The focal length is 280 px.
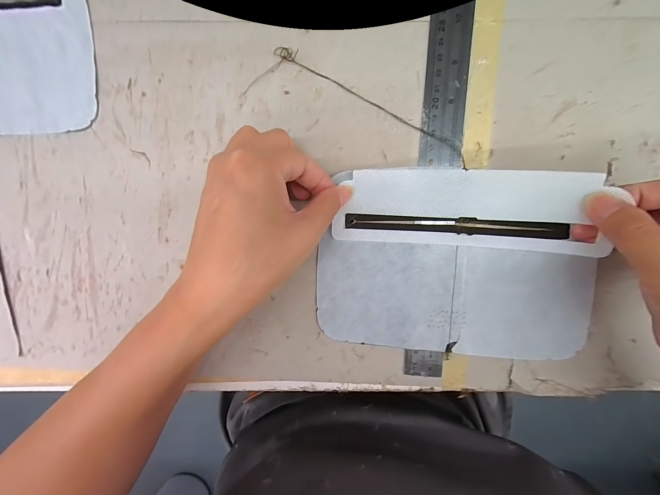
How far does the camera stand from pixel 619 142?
18.8cm

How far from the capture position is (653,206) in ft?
0.52

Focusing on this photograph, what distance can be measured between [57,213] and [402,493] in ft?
1.06

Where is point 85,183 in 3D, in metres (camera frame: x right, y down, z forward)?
(-0.195, -0.051, 0.221)

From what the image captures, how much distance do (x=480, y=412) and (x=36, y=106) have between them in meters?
0.53

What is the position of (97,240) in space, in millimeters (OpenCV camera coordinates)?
(-188, -6, 224)

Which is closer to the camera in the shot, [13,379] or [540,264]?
[540,264]

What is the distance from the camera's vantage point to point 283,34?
19.9cm

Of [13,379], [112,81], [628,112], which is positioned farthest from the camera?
[13,379]

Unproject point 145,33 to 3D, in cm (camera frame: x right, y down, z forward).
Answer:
(-13.6, -15.8, 20.4)

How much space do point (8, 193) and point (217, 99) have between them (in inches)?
7.52

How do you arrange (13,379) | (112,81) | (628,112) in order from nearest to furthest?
1. (628,112)
2. (112,81)
3. (13,379)

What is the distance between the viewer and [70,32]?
20.5cm

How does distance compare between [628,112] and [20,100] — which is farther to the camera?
[20,100]

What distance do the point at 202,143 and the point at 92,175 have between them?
94 mm

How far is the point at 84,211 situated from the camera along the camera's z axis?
0.734 ft

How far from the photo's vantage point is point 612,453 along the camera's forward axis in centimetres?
29.9

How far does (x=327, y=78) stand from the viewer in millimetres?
200

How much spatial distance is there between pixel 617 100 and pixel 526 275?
12.9 cm

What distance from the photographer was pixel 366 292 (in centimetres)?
21.4

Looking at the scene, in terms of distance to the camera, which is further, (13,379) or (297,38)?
(13,379)

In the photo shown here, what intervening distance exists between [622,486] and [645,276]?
0.31 metres

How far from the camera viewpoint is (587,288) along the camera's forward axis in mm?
200
